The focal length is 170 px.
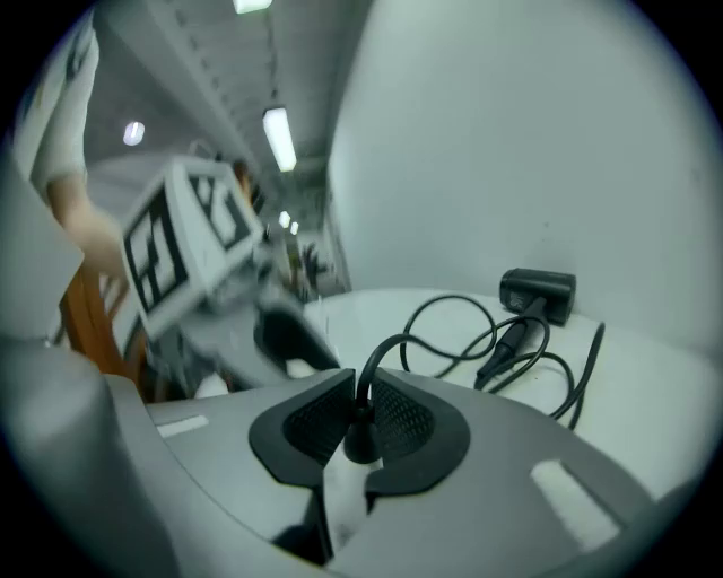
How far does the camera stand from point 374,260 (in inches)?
42.12

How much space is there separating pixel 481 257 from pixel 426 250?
0.215 meters

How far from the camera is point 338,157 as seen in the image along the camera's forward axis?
116.9 centimetres

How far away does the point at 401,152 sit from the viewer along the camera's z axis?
486 millimetres

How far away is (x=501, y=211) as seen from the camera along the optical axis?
26.1cm

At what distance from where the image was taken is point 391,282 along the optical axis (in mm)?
920

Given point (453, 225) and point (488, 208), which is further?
point (453, 225)

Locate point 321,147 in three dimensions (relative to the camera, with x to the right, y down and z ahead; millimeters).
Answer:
(-508, -1679, 1737)

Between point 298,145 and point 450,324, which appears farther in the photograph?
point 298,145

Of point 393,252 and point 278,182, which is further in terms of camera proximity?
point 278,182

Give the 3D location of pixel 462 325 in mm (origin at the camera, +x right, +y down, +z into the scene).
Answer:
(208, 87, 321)

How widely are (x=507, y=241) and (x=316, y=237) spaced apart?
349.7 centimetres

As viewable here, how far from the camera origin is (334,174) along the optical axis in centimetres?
142.0

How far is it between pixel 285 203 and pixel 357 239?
264.9 centimetres

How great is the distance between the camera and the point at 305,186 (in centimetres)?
280.7

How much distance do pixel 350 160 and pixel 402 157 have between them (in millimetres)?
611

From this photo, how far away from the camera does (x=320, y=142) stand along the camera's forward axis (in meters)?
1.760
